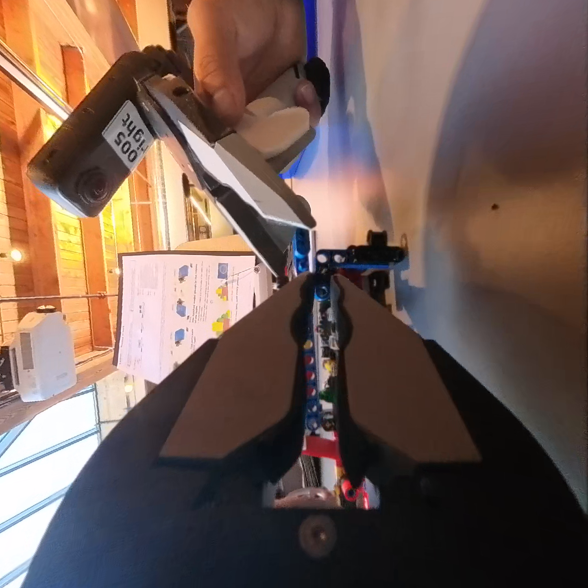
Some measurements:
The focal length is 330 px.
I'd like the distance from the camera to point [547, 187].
71 mm
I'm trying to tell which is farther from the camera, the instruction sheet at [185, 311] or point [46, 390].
point [46, 390]
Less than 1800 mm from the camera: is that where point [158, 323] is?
yes
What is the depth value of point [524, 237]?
78 mm
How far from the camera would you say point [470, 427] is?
66 mm
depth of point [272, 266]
262 mm
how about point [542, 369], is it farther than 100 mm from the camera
no
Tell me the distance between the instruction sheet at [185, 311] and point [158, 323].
86 mm
